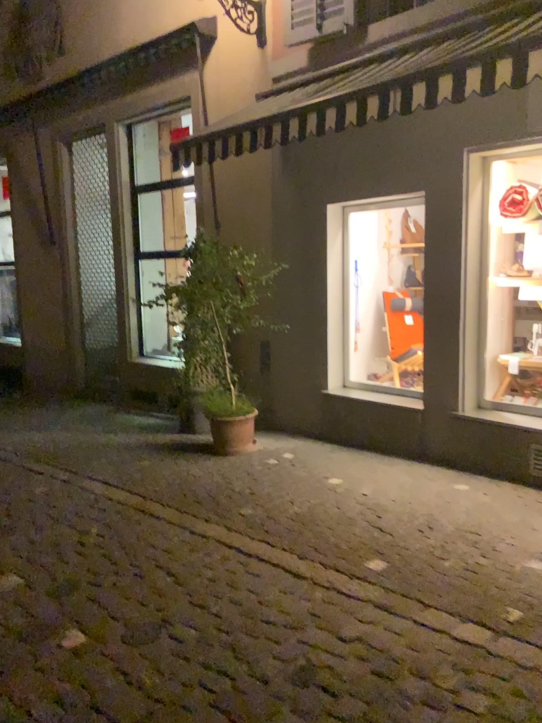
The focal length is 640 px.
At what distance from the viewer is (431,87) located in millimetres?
3553

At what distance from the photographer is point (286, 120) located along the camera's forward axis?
14.5ft

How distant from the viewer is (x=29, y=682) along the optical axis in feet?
8.65

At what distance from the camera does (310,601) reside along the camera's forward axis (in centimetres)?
327

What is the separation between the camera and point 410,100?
3636 millimetres

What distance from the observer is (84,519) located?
4.51 metres

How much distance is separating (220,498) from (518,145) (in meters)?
3.32

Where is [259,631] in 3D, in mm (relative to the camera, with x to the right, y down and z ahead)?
(-55, 1258, 3006)

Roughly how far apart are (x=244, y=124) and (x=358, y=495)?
2.86m

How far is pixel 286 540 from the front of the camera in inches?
158

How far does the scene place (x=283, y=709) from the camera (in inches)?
95.3

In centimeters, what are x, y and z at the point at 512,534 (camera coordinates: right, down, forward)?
(144, 103, 385)

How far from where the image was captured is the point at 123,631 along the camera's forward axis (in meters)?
3.04

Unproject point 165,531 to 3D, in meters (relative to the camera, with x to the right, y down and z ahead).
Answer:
(-0.70, 1.13, 4.28)

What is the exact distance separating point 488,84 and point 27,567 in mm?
3676

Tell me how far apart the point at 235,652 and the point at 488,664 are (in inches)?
42.1

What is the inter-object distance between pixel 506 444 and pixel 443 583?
5.72 ft

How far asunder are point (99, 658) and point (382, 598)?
1.39 m
